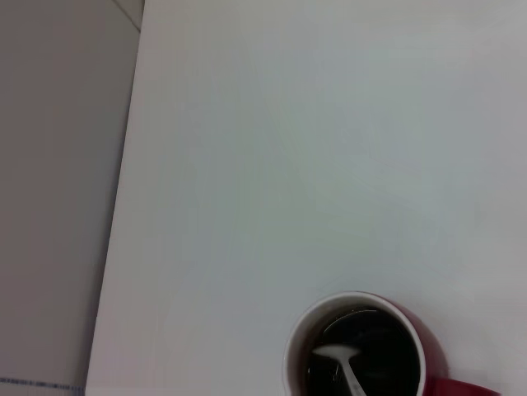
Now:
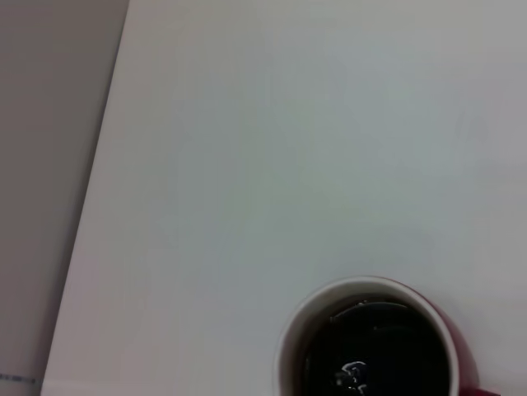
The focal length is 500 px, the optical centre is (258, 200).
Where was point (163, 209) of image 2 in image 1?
[182, 236]
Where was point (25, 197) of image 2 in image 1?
[64, 231]
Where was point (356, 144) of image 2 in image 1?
[343, 176]
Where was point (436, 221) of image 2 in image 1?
[412, 241]
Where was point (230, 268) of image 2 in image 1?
[242, 285]
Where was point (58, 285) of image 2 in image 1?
[93, 304]
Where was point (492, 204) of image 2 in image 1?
[456, 225]
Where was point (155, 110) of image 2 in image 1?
[169, 149]
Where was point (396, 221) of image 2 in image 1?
[379, 241]
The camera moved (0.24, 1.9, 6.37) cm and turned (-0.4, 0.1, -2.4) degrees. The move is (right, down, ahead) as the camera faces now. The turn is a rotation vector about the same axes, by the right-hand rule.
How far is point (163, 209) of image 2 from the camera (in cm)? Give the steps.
Match in image 1: (182, 236)
Lens distortion: small
With the camera's turn undone = (182, 236) rotated by (0.4, -0.1, 2.4) degrees = (180, 229)
Parallax in y = 229 − 209 = 20 px
Pixels from centre = 229 − 200 = 29 px
Depth = (focal length × move down − pixels from centre × move ahead) / parallax = (500 × 1.9 − 29 × 6.37) / 20 = (950 − 184.73) / 20 = 765.27 / 20 = 38.3 cm
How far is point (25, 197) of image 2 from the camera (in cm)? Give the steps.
Match in image 1: (64, 231)
Lens distortion: small
With the camera's turn undone = (64, 231) rotated by (0.4, -0.1, 2.4) degrees = (62, 219)
Parallax in x = 62 − 25 = 37 px
Pixels from centre = 62 − 258 = -196 px
Depth = (focal length × move right − pixels from centre × move ahead) / parallax = (500 × 0.24 − (-196) × 6.37) / 37 = (120 − (-1248.52)) / 37 = 1368.52 / 37 = 37.0 cm
